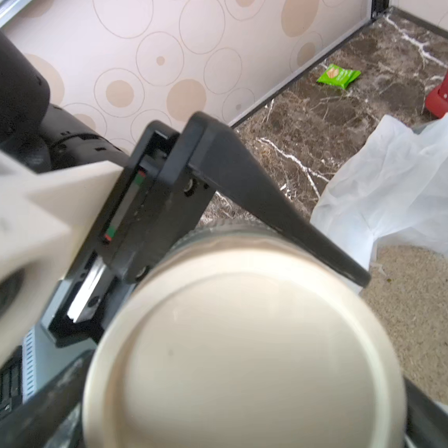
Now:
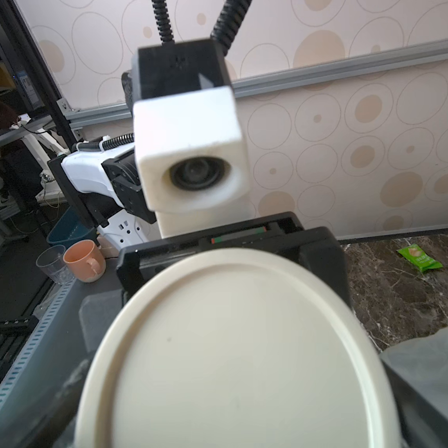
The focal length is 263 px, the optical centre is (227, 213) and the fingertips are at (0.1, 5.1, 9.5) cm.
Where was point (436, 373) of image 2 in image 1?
[377, 181]
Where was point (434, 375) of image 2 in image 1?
[375, 183]
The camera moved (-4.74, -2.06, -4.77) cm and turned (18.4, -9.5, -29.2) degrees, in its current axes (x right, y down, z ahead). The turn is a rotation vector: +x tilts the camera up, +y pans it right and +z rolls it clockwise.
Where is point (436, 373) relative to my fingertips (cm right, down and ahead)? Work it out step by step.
Same point in image 1: (377, 181)
Lens distortion: small, but non-square pixels can throw off triangulation
Depth ≈ 23.0 cm
Right of the camera ≈ 18.4 cm
Down from the camera ≈ 13.2 cm
Offset = (right, down, depth) − fingertips = (18.4, 13.2, 23.0) − (0.1, 5.1, 9.5) = (18.3, 8.1, 13.5) cm
Between the fingers? no
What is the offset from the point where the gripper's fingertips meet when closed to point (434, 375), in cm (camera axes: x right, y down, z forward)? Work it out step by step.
Same point in image 1: (375, 183)
Lens distortion: small, but non-square pixels can throw off triangulation
Depth ≈ 23.0 cm
Right of the camera ≈ 18.2 cm
Down from the camera ≈ 13.3 cm
Offset = (right, down, depth) − fingertips = (18.2, 13.3, 23.0) − (0.1, 5.1, 9.5) = (18.1, 8.2, 13.5) cm
Between the fingers? no
